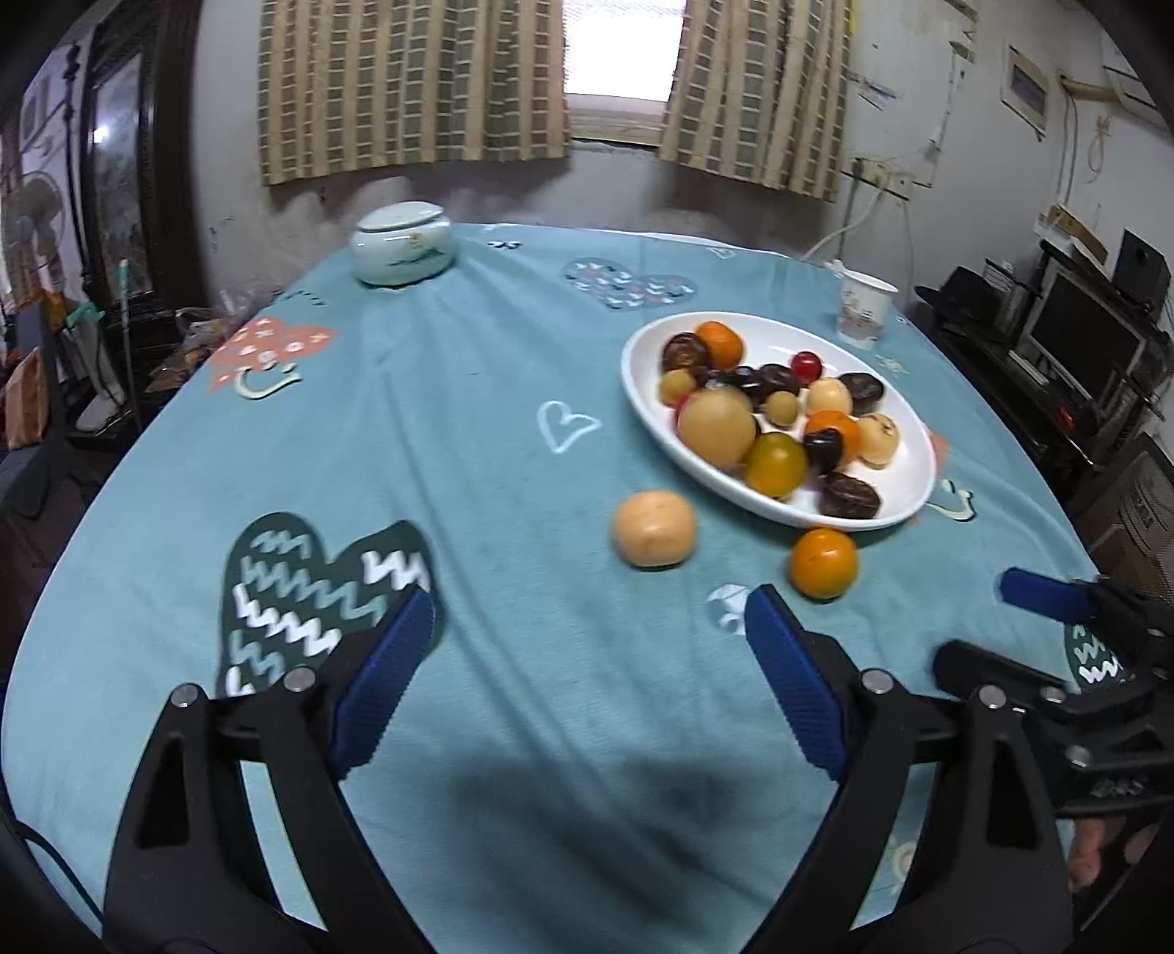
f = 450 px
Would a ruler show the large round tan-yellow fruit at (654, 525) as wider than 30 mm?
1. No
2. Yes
2. Yes
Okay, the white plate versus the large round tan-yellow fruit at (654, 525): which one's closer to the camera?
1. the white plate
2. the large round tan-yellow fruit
2. the large round tan-yellow fruit
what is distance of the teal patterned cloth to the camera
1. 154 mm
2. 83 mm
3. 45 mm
1. 154 mm
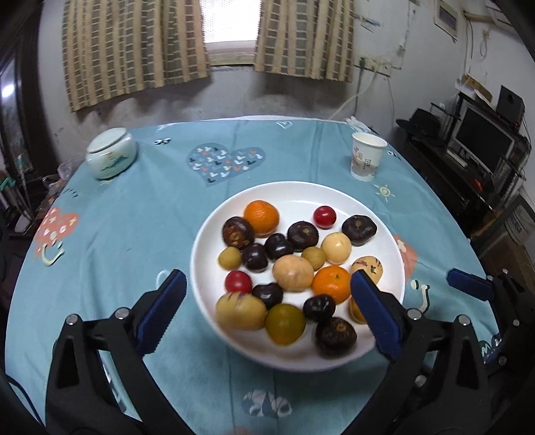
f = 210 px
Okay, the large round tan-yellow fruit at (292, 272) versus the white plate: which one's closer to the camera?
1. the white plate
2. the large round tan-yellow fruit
2. the large round tan-yellow fruit
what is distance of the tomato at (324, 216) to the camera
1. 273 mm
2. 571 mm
1. 273 mm
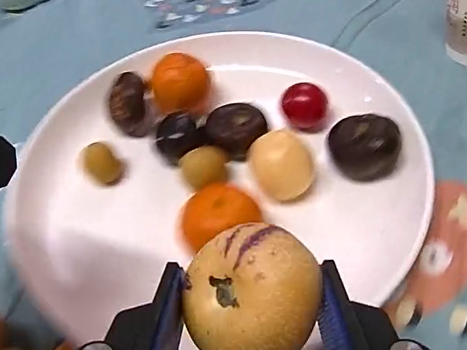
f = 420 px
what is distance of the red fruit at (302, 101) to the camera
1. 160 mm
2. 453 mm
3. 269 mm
3. 269 mm
